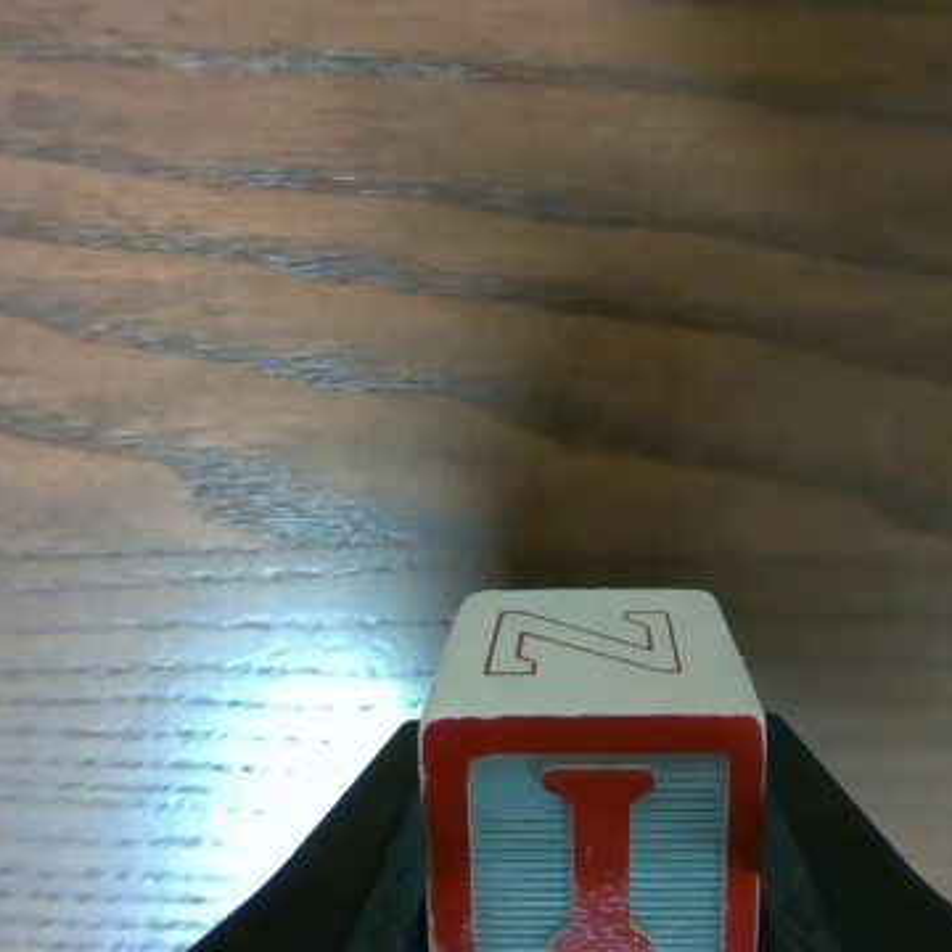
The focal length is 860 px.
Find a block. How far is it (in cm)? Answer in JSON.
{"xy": [591, 744], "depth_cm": 7.2}
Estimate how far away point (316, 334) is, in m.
0.11
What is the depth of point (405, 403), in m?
0.11
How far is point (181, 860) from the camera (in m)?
0.12
